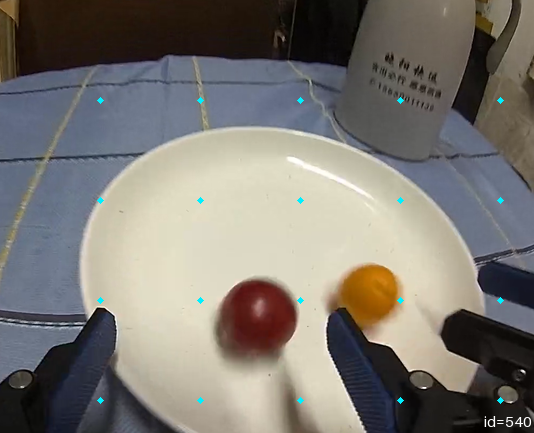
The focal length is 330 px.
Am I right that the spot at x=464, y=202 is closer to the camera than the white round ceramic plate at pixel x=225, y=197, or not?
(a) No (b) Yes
(a) No
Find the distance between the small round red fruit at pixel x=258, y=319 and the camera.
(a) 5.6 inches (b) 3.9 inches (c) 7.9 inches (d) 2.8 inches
(a) 5.6 inches
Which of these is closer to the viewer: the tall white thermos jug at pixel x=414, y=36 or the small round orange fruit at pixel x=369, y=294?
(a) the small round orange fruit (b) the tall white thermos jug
(a) the small round orange fruit
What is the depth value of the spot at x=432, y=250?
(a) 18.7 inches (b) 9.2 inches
(b) 9.2 inches
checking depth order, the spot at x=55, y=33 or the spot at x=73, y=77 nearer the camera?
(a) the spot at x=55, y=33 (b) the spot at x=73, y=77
(b) the spot at x=73, y=77
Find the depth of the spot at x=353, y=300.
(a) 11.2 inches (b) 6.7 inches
(b) 6.7 inches
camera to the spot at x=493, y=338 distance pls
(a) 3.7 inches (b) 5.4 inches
(a) 3.7 inches
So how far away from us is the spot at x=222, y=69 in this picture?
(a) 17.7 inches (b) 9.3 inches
(a) 17.7 inches
